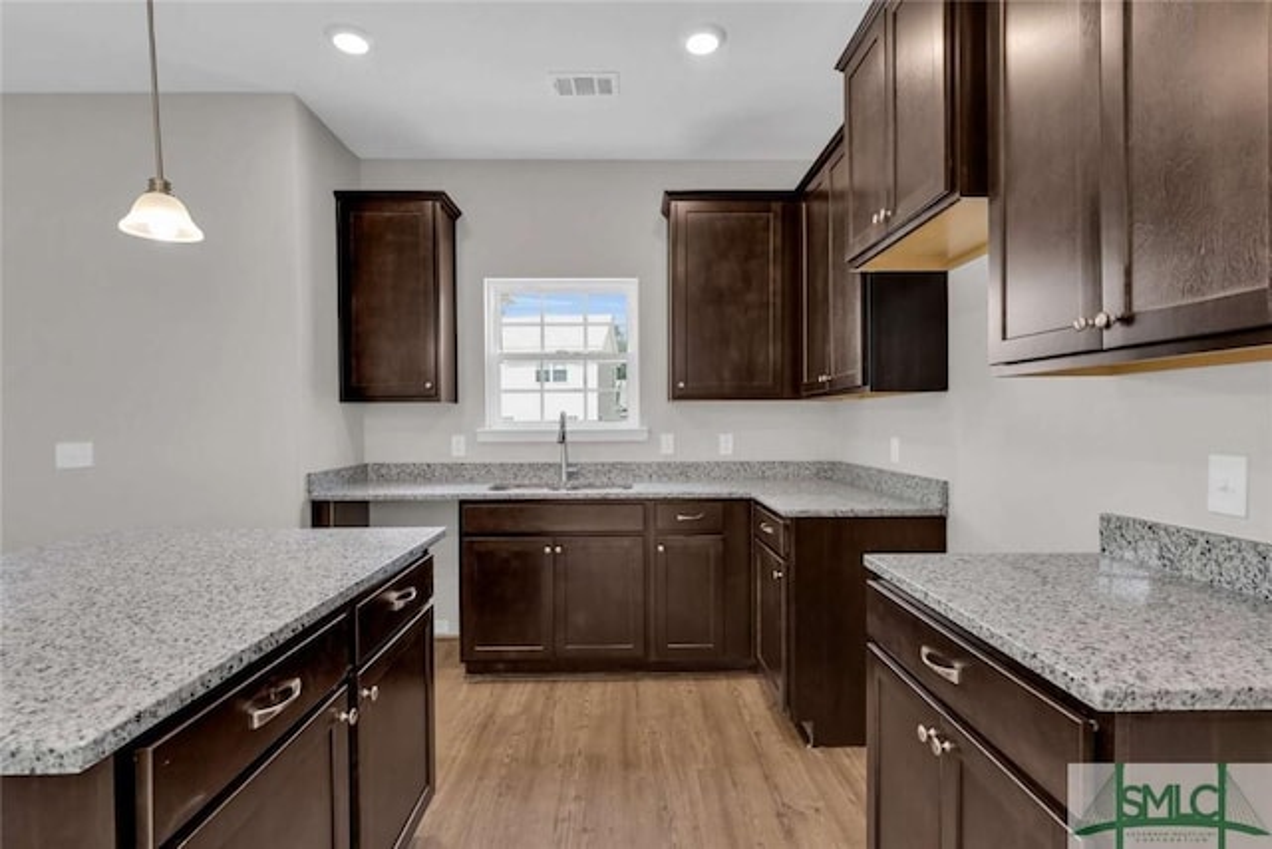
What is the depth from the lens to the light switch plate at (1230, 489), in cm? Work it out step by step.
Opposite edges: (1228, 454), (1227, 515)
Real size parallel to the image plane ≈ 12.6 cm
Size in the image = √((1228 − 1227)² + (515 − 454)²) = 61 px
Focal length ≈ 630 px
Depth = focal length × real size / size in the image = 630 × 12.6 / 61 = 130.1 cm
